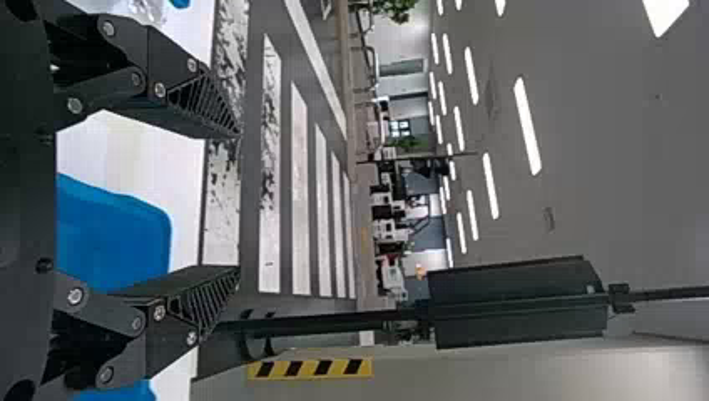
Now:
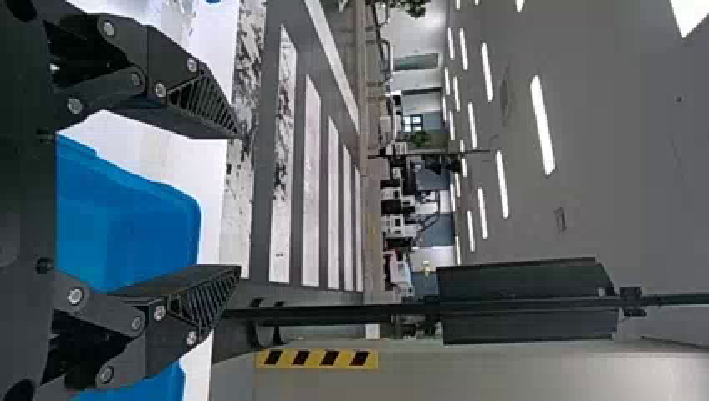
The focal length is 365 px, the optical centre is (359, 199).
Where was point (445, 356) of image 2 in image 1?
[438, 361]
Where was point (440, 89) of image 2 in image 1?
[426, 94]
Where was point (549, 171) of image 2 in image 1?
[535, 171]
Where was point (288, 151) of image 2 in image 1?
[275, 159]
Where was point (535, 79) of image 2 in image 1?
[519, 81]
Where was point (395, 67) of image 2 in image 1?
[381, 73]
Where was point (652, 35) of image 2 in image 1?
[629, 36]
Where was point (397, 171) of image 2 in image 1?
[386, 176]
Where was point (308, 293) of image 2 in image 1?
[300, 302]
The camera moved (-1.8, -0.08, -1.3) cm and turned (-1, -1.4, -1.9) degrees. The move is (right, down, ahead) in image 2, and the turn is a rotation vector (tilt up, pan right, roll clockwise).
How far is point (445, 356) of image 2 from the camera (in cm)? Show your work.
In image 1: (438, 361)
Lens distortion: small
Without the rotation = (438, 361) rotated by (1, 1.4, 1.9) degrees = (441, 357)
Shift in x = 441 - 445 = -4 px, too small to triangulate
Depth by eye ≈ 215.9 cm
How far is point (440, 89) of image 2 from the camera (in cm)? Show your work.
In image 1: (426, 94)
Lens distortion: small
Without the rotation = (426, 94) rotated by (1, 1.4, 1.9) degrees = (439, 89)
Shift in x = 439 - 440 = -1 px, too small to triangulate
Depth by eye ≈ 690.1 cm
